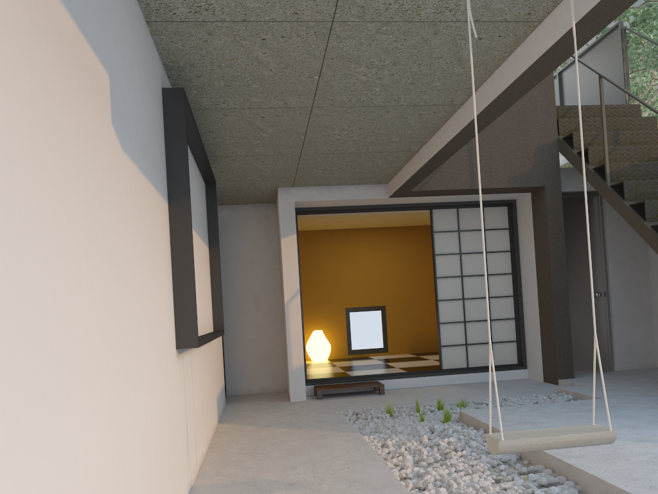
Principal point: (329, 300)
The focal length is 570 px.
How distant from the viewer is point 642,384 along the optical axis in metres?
5.17

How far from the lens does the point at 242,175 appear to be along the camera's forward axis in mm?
5195

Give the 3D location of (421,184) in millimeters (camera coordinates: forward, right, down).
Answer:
(5662, 927, -1154)

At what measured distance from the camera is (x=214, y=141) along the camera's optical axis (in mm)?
4146

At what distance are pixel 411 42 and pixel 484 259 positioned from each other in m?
1.29

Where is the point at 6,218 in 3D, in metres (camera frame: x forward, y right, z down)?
(0.97, -0.55, -0.14)

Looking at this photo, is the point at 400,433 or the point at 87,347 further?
the point at 400,433

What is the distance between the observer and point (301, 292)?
6.25 meters

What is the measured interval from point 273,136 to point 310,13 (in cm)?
170

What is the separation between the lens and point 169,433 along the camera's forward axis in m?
2.43

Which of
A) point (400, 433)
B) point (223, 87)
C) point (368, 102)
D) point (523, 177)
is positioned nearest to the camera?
point (223, 87)

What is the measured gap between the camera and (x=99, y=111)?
5.29ft

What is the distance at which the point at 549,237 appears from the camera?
19.0ft

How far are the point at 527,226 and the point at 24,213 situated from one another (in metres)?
5.91

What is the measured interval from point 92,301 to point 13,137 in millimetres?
512

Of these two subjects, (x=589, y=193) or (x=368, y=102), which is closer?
(x=368, y=102)

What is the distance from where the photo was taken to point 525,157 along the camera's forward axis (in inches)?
228

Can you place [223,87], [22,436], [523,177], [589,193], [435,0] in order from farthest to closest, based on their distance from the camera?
[589,193] > [523,177] > [223,87] > [435,0] > [22,436]

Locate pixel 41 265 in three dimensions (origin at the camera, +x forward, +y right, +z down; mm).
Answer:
(1114, -565, -69)

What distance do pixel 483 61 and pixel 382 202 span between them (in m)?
3.12

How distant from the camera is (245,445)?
3942 millimetres

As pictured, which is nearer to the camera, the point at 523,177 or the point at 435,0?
the point at 435,0

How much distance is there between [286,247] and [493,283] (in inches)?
97.2
